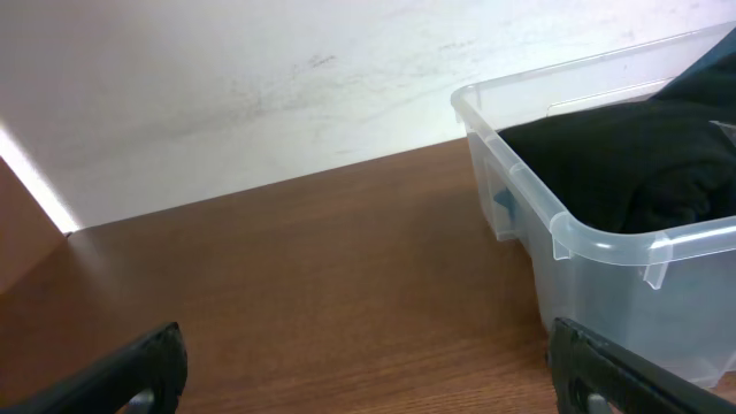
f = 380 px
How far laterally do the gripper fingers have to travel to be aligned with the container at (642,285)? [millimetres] It's 125 millimetres right.
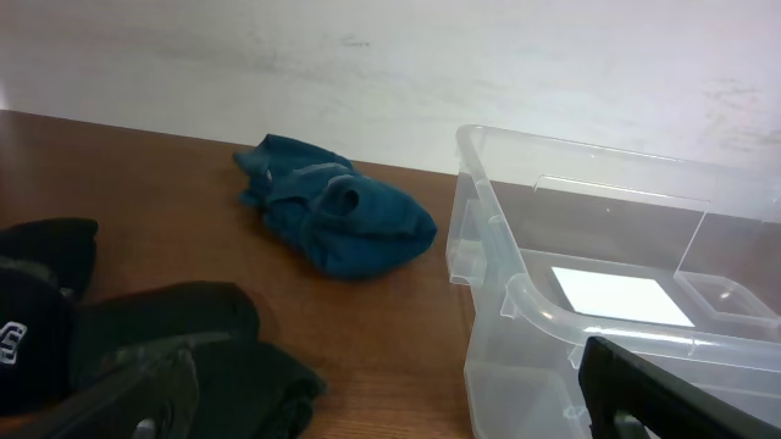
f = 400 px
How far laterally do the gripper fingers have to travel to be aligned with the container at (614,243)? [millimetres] It's 255 millimetres right.
